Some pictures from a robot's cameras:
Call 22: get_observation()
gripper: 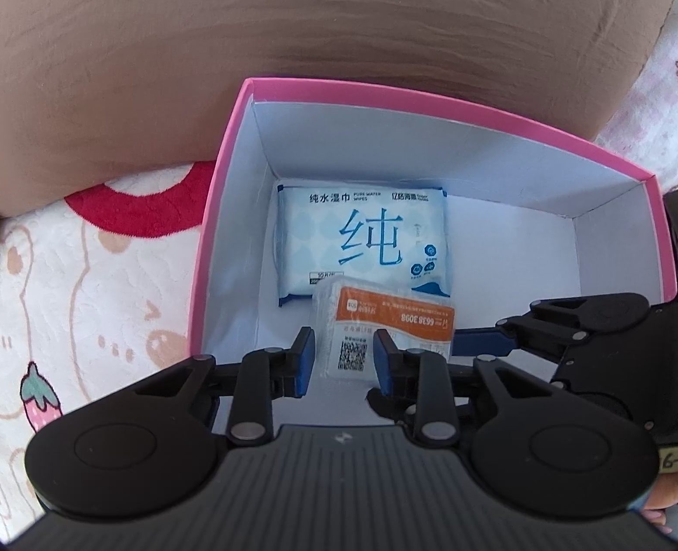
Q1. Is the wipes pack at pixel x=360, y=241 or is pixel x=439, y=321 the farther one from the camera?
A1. wipes pack at pixel x=360, y=241

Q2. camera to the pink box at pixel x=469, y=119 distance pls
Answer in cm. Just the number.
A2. 14.6

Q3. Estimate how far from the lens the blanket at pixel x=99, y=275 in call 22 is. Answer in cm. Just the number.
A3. 21.1

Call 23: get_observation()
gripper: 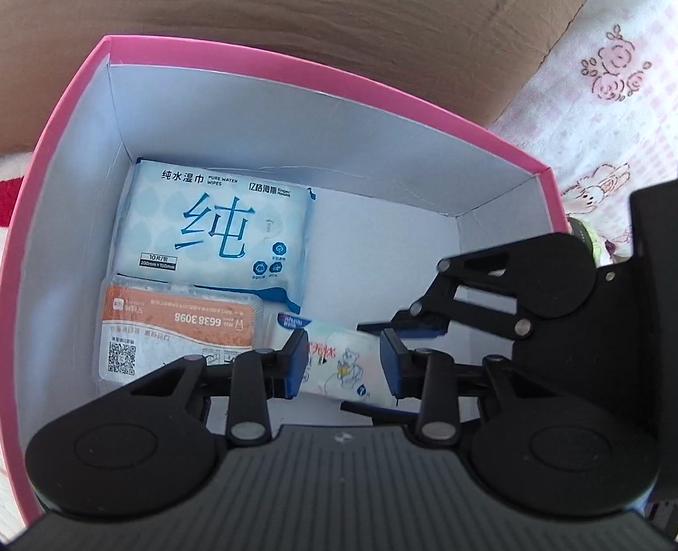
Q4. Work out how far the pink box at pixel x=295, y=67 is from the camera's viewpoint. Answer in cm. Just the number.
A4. 12.1

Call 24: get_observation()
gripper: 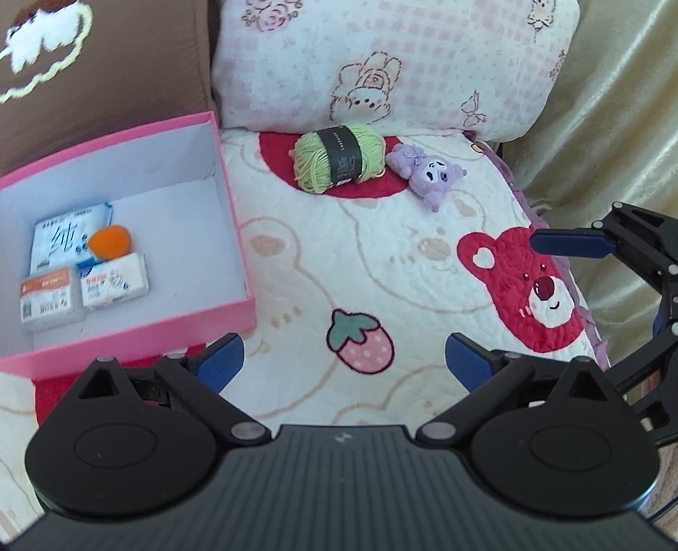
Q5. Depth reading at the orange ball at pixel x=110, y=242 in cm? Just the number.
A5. 28.3

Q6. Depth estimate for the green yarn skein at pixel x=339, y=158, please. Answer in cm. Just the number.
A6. 36.5

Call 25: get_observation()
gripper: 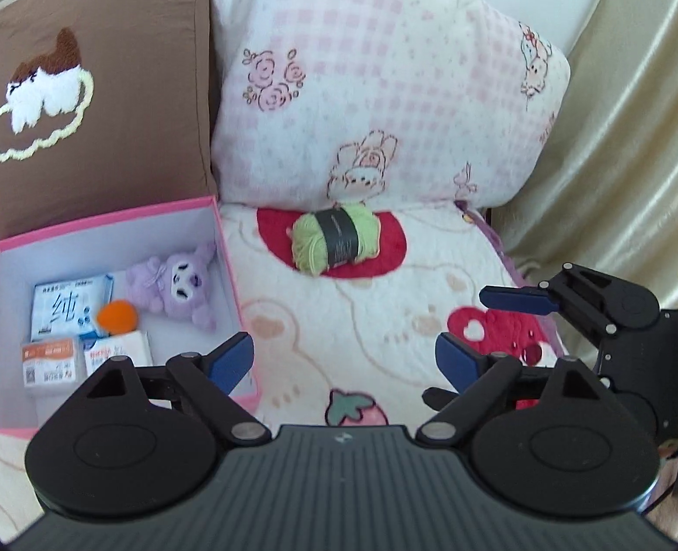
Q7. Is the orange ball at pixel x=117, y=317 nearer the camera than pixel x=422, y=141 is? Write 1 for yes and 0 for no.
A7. 1

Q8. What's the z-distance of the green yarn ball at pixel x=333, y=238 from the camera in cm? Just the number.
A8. 39.2

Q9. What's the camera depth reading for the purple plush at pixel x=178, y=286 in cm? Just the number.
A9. 32.7

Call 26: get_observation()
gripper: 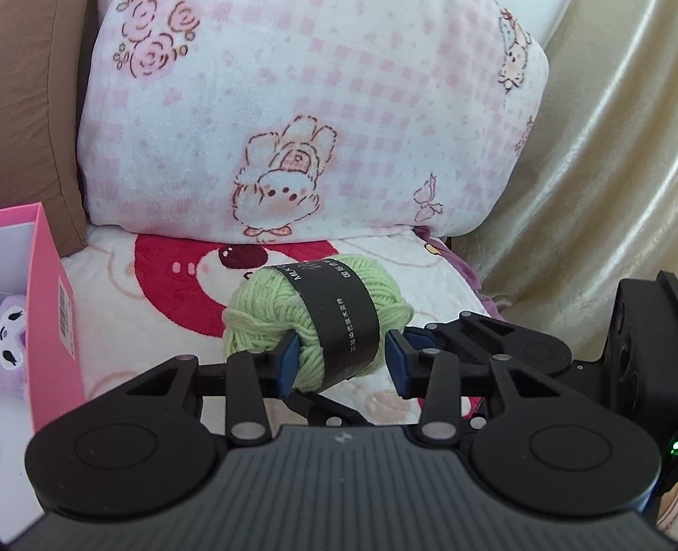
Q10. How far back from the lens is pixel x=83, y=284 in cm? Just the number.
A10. 22.6

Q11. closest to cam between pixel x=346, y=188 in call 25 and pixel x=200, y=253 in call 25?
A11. pixel x=200, y=253 in call 25

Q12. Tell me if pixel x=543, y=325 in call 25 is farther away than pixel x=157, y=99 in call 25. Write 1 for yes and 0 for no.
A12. 1

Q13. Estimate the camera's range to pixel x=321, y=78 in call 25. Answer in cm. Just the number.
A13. 31.8

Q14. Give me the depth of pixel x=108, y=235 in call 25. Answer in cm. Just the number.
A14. 28.7

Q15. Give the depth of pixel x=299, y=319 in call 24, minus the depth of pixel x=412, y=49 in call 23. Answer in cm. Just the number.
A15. 19.5

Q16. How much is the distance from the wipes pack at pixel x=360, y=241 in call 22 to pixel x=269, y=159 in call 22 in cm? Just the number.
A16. 8.1

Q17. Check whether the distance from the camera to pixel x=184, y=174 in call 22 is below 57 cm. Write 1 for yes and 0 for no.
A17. 1

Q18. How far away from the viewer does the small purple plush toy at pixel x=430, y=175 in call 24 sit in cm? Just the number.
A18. 42.2

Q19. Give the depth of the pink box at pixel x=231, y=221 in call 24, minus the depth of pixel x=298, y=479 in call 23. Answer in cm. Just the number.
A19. 21.5

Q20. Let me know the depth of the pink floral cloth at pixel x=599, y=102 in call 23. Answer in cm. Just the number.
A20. 19.9

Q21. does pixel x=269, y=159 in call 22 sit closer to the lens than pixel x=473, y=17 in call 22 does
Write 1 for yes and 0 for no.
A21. 0

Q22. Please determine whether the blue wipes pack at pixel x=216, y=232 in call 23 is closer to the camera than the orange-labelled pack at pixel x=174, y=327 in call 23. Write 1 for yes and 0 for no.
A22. 0

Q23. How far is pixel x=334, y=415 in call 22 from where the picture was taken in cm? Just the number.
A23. 20.9

